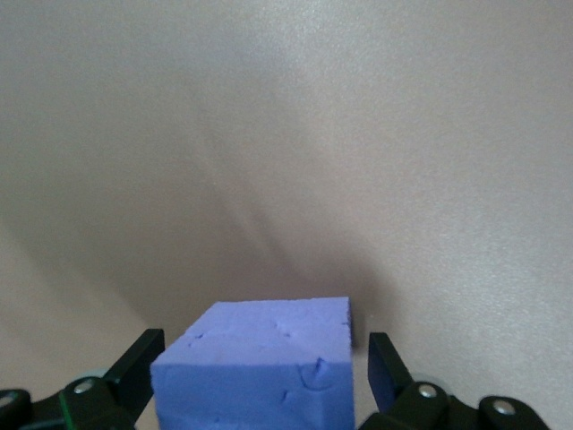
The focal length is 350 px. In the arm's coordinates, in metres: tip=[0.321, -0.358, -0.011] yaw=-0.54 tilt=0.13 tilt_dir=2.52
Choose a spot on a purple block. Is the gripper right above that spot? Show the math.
Purple block: at (265, 365)
Spot straight below the gripper: (267, 350)
Gap right in the image ≈ 0.011 m
Gap up in the image ≈ 0.024 m, after correcting for the viewing angle (in raw pixels, the point is below the landing spot)
Image right, in the arm's axes = (cos(yaw), sin(yaw)) = (cos(-0.54), sin(-0.54)) = (0.858, -0.514)
Image up, in the arm's axes = (-sin(yaw), cos(yaw)) = (0.514, 0.858)
Move = gap right × image right + gap up × image up = 0.011 × (0.858, -0.514) + 0.024 × (0.514, 0.858) = (0.022, 0.015) m
Target = tip + move = (0.321, -0.358) + (0.022, 0.015) = (0.343, -0.343) m
Distance to move = √(0.022² + 0.015²) = 0.027 m
Lined up (within 0.02 m)? 0.027 ≥ 0.02, so no
